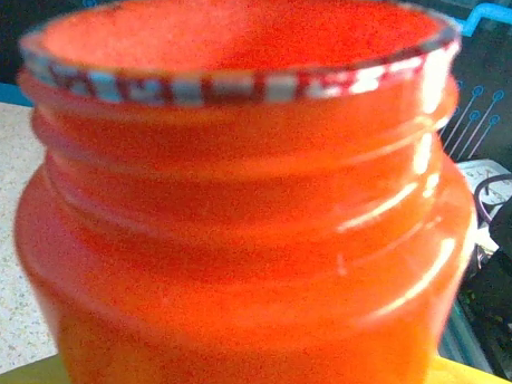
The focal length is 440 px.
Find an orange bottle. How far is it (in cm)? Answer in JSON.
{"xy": [244, 253], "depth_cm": 4.8}
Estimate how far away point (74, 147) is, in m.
0.048
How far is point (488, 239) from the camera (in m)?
0.553
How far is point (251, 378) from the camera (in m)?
0.048
